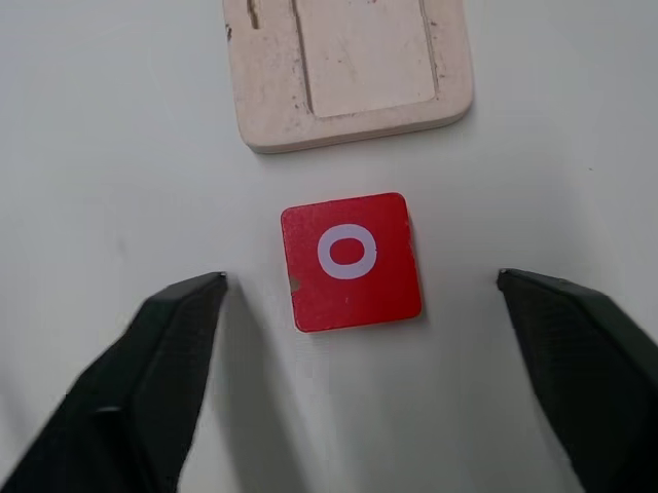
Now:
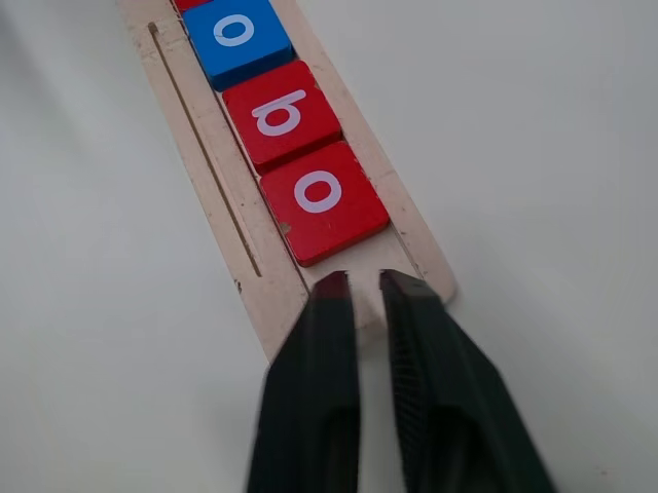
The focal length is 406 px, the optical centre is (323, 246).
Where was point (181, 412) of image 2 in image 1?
[141, 158]
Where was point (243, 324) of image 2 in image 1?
[226, 85]
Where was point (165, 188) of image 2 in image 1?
out of view
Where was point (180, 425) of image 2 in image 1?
[137, 170]
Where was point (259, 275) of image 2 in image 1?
[255, 30]
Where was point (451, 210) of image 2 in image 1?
[502, 21]
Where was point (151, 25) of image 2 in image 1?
out of view
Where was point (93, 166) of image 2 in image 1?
out of view
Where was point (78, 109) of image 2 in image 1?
out of view
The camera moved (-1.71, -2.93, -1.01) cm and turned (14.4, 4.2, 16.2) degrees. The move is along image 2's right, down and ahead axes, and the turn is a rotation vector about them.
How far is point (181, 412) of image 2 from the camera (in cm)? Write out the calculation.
Same point in image 1: (141, 158)
Lens distortion: small
Corrected for the turn = (141, 158) rotated by (-14.4, -4.2, -16.2) degrees = (102, 319)
Parallax in y = 319 − 412 = -93 px
Pixels from centre = 319 − 246 = 73 px
Depth = (focal length × move down − pixels from centre × move ahead) / parallax = (406 × (-2.93) − 73 × (-1.01)) / (-93) = (-1189.58 − (-73.73)) / (-93) = -1115.85 / (-93) = 12.0 cm
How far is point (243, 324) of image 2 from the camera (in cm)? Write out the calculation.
Same point in image 1: (226, 85)
Lens distortion: small
Corrected for the turn = (226, 85) rotated by (-14.4, -4.2, -16.2) degrees = (174, 227)
Parallax in y = 227 − 324 = -97 px
Pixels from centre = 227 − 246 = -19 px
Depth = (focal length × move down − pixels from centre × move ahead) / parallax = (406 × (-2.93) − (-19) × (-1.01)) / (-97) = (-1189.58 − 19.19) / (-97) = -1208.77 / (-97) = 12.5 cm
